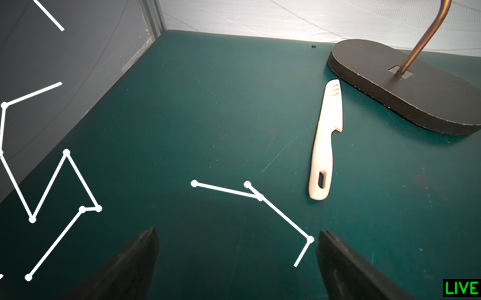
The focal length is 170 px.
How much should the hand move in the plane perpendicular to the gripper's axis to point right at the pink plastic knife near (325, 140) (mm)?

right by 104, up by 3

